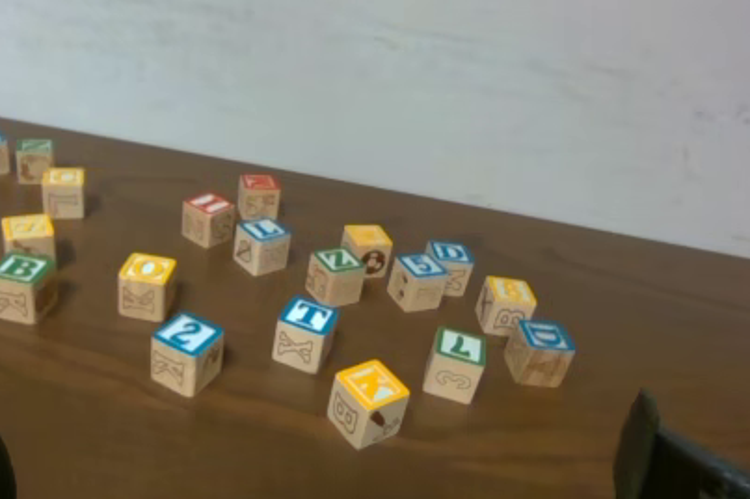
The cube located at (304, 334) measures 3.2 centimetres across.
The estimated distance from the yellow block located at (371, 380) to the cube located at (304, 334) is 5.3 centimetres.
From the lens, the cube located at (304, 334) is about 35.0 centimetres away.
